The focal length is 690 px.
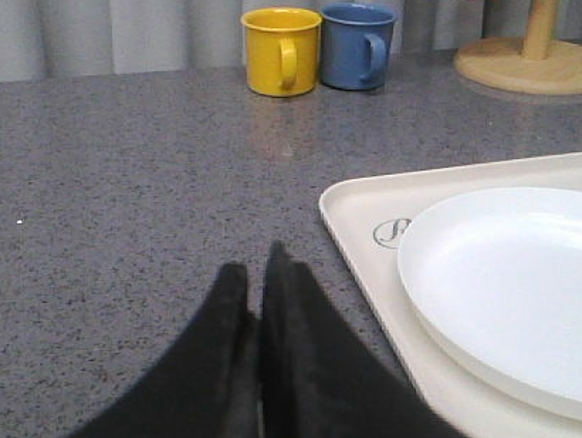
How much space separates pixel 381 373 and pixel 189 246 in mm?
355

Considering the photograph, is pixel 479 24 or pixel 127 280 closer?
pixel 127 280

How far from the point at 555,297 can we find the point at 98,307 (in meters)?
0.25

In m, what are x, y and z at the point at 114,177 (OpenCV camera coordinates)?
(-0.131, -0.031, 0.513)

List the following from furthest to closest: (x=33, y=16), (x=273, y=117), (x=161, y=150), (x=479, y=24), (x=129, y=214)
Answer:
(x=479, y=24) → (x=33, y=16) → (x=273, y=117) → (x=161, y=150) → (x=129, y=214)

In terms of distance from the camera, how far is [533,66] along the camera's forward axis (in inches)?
27.39

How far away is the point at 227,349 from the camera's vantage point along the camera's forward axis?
0.09m

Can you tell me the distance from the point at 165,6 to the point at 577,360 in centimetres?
51.2

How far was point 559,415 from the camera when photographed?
0.32 m

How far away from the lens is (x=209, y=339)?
3.66 inches

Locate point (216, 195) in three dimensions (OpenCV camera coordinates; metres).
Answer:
(-0.053, -0.016, 0.490)

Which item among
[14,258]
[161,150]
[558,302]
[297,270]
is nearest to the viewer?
[297,270]

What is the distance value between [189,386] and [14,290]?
1.135 ft

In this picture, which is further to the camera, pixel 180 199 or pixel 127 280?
pixel 180 199

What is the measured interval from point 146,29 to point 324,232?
35.8cm

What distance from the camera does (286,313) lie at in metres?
0.10

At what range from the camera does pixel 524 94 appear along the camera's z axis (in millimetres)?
663

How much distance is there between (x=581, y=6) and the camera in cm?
80.4

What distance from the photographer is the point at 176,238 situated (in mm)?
442

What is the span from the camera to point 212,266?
1.364 ft

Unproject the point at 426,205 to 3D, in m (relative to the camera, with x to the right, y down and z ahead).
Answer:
(0.091, -0.009, 0.475)

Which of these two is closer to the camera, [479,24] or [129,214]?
[129,214]

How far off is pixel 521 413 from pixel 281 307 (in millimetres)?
251
